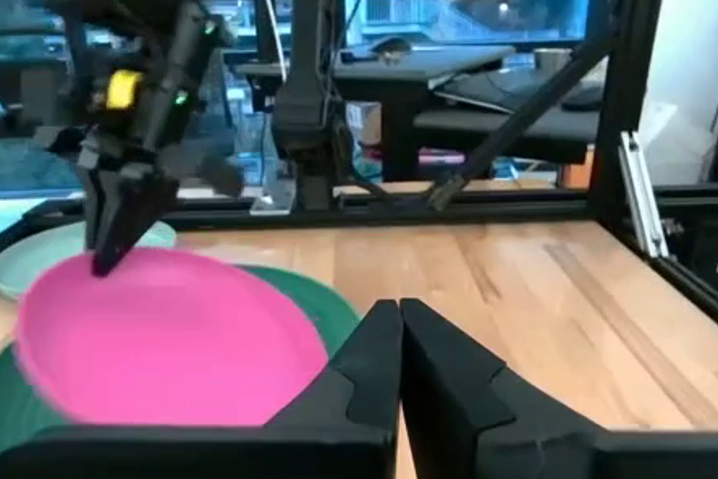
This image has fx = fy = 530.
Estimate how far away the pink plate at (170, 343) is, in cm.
32.5
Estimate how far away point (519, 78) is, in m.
1.093
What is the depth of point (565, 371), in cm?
37.9
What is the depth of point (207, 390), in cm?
33.6
